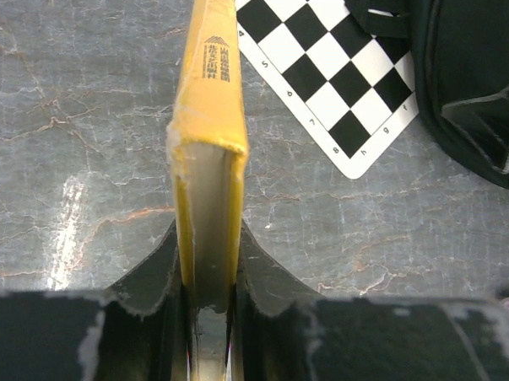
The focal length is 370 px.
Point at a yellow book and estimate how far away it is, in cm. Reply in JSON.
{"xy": [208, 148], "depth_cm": 6.1}
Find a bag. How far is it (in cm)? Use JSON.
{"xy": [482, 24], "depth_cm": 35.4}
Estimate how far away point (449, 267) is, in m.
0.397
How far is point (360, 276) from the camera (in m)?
0.370
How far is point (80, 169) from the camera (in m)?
0.309
